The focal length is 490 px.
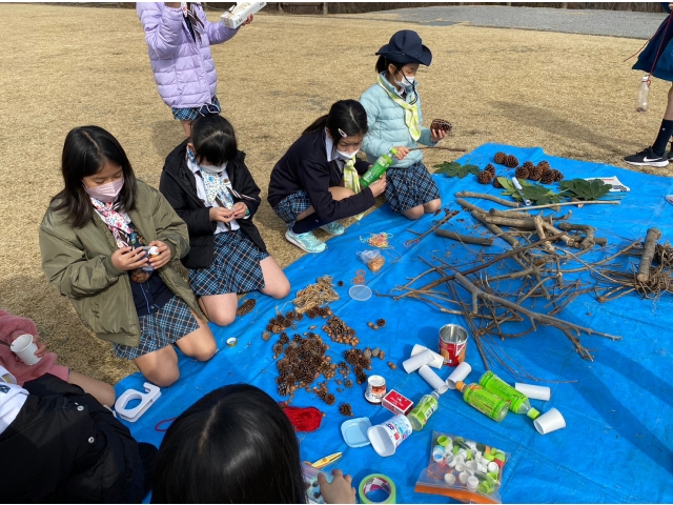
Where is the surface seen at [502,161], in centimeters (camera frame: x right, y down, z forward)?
(173, -95, 507)

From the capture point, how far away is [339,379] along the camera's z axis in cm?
276

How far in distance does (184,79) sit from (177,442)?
164 inches

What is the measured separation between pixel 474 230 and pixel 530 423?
6.29 feet

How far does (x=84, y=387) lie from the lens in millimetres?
2568

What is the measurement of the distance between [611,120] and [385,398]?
5637 mm

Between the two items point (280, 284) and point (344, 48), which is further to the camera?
point (344, 48)

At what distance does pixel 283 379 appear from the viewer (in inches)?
108

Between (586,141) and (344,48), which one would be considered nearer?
(586,141)

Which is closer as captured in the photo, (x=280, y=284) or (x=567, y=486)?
(x=567, y=486)

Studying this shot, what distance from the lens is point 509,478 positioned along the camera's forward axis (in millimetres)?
2174

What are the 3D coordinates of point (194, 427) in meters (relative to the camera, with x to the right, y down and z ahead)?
(-0.37, 0.45, 1.26)

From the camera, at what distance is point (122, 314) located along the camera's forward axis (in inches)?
108

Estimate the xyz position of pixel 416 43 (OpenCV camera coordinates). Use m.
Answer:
(0.64, -1.66, 3.86)

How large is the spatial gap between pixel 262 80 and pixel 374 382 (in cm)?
766

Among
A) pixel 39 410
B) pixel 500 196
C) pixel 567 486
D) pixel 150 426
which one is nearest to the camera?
pixel 39 410

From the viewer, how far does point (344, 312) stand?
3.28m

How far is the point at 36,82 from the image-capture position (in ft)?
29.8

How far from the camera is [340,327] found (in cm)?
308

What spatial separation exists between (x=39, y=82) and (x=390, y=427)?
9.77 meters

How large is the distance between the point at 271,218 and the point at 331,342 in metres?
1.85

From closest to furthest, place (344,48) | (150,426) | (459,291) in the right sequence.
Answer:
1. (150,426)
2. (459,291)
3. (344,48)

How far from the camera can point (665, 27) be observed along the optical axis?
15.7 ft
